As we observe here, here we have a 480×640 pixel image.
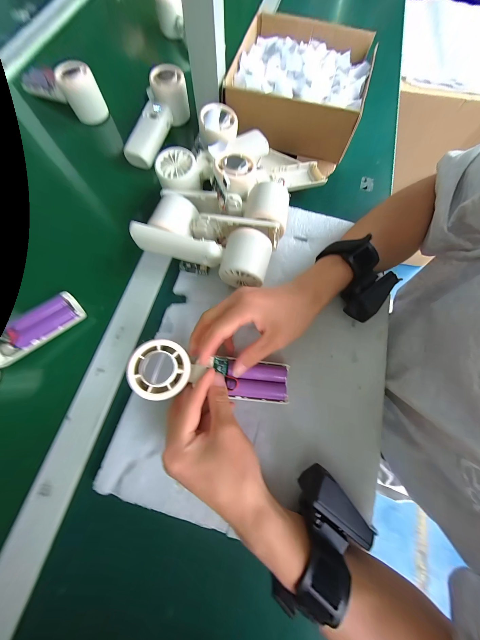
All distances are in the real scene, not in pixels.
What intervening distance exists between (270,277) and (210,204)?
12.1 centimetres

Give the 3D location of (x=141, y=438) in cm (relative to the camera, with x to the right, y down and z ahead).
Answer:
(-10.5, 12.7, 22.9)

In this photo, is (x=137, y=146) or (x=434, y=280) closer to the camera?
(x=434, y=280)

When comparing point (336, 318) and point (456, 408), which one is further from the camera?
point (336, 318)

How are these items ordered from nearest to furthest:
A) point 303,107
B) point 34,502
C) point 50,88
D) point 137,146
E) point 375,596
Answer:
point 375,596 → point 34,502 → point 303,107 → point 137,146 → point 50,88

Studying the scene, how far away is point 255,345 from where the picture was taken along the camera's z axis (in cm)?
21.3

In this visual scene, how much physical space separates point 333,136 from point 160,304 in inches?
14.12

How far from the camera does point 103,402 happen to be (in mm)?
249

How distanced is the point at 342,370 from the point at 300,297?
11.2cm

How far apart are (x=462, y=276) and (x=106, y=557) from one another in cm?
52.9

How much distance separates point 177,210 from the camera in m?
0.284

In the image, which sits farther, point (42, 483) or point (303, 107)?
point (303, 107)

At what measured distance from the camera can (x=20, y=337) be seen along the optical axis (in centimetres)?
24.4

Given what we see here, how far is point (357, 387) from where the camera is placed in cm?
25.4

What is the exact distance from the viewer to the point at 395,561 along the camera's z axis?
781 mm

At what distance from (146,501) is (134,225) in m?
0.293

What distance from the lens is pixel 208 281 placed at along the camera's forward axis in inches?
11.21

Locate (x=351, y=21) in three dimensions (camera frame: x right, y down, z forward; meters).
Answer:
(0.352, -0.944, 0.679)

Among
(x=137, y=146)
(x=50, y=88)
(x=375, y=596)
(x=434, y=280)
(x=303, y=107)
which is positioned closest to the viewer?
(x=375, y=596)

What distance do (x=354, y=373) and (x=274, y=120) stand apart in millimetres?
379

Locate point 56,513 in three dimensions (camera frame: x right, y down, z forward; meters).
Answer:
(-0.183, 0.193, 0.213)

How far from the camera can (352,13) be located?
652 millimetres

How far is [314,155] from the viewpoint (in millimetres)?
354
